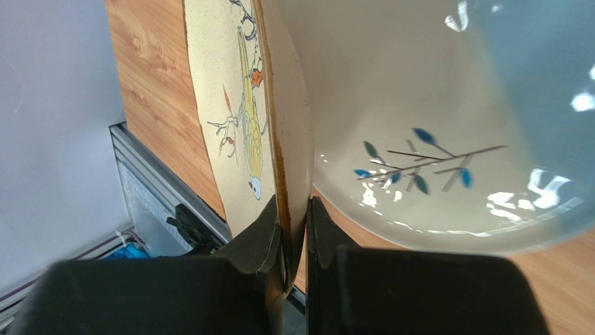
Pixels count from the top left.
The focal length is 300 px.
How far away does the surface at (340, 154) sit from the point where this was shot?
About 218 mm.
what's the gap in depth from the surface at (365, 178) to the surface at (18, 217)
About 299 mm.
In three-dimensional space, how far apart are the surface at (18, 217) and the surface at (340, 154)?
About 592 mm.
